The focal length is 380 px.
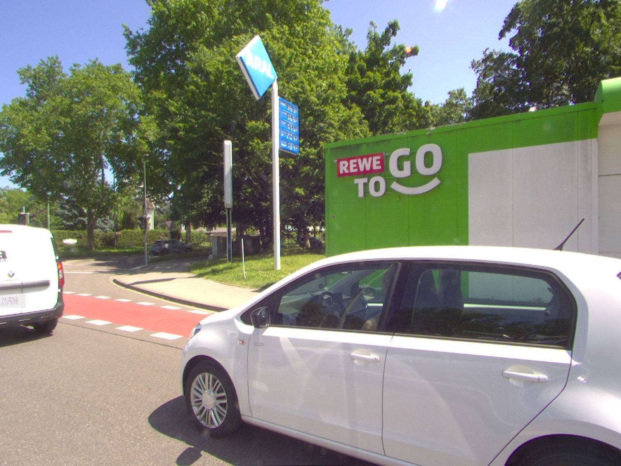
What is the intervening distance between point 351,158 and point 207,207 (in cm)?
1390

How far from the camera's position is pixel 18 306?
563 centimetres

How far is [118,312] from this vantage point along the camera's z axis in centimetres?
810

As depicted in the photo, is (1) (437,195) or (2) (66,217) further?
(2) (66,217)

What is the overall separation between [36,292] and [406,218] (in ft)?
24.5

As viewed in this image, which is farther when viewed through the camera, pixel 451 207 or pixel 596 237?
pixel 451 207

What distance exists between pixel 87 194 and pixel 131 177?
13.9 m

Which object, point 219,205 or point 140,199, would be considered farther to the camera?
point 140,199

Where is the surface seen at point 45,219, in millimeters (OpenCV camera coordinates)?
(-36055, -1786, 51494)

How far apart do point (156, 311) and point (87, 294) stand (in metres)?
4.12

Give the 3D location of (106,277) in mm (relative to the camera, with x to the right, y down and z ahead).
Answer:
(-9068, 1912, 16824)

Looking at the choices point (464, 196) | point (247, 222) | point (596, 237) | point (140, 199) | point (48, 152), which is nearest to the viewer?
point (596, 237)

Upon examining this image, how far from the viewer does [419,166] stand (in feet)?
29.3

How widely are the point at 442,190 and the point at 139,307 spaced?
24.6 ft

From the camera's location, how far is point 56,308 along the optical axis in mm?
6088

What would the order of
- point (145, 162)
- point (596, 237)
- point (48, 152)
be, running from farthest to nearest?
1. point (145, 162)
2. point (48, 152)
3. point (596, 237)

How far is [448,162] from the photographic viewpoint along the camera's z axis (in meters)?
8.67

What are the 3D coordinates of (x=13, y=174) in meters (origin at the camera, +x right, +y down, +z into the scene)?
(-30.81, -5.87, 39.18)

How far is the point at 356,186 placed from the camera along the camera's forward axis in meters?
9.86

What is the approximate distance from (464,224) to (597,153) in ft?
8.66

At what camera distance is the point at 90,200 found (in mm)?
38689

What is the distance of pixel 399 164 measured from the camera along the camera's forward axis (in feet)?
30.3

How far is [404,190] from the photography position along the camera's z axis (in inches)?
358
